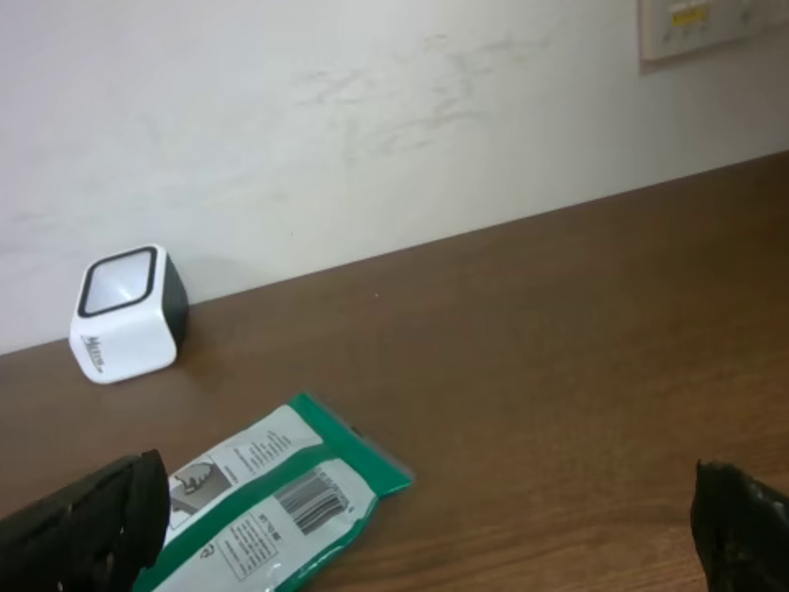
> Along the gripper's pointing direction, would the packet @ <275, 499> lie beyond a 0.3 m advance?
no
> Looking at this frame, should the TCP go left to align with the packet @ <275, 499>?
yes
